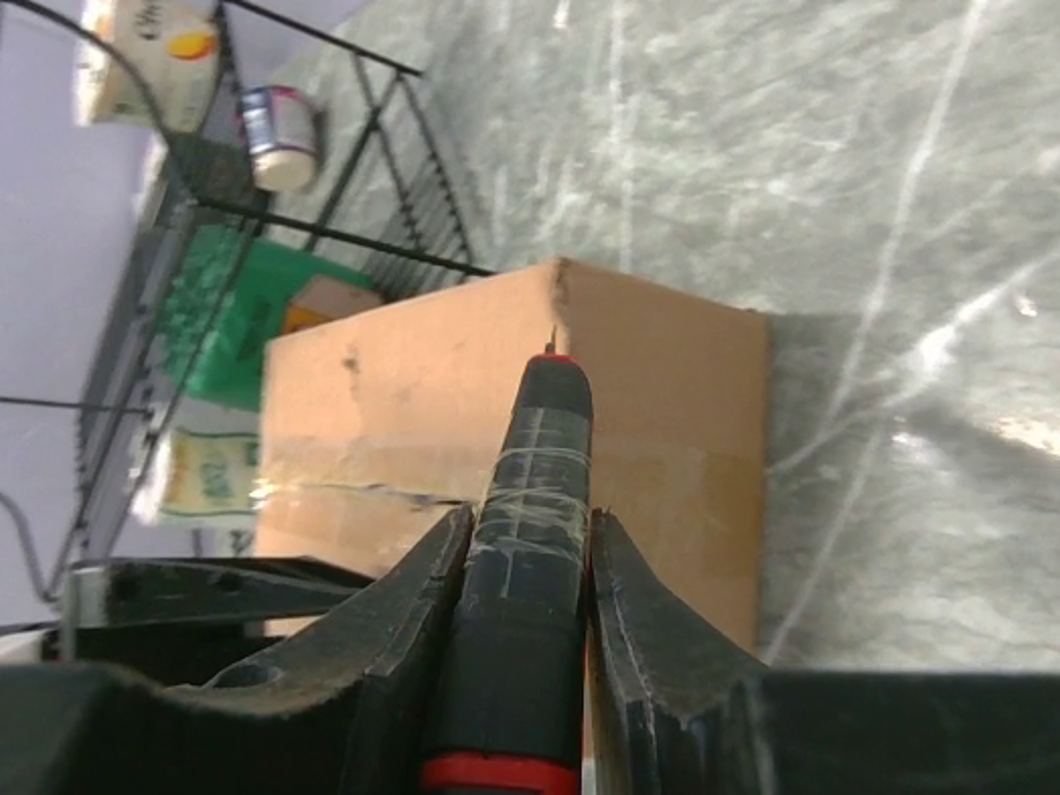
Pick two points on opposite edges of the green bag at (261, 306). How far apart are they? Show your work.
True size ≈ 10.9 cm
Endpoints: (225, 405), (285, 245)
Apparent size = √((285 − 225)² + (405 − 245)²) = 171 px
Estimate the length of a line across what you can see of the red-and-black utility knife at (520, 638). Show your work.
True size ≈ 1.7 cm
Endpoints: (450, 636), (582, 640)
Apparent size = √((582 − 450)² + (640 − 636)²) = 132 px
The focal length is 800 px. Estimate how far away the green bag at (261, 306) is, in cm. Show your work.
Distance from the camera = focal length × true size ÷ apparent size = 800 × 10.9 ÷ 171 = 51.0 cm
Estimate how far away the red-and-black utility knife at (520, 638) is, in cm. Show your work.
Distance from the camera = focal length × true size ÷ apparent size = 800 × 1.7 ÷ 132 = 10.3 cm
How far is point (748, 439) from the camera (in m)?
0.303
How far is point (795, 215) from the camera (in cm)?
31.1
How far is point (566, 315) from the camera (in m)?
0.248
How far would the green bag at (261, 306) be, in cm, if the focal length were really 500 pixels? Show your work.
Distance from the camera = focal length × true size ÷ apparent size = 500 × 10.9 ÷ 171 = 31.9 cm
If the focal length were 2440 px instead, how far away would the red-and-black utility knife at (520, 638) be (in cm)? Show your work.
Distance from the camera = focal length × true size ÷ apparent size = 2440 × 1.7 ÷ 132 = 31.4 cm
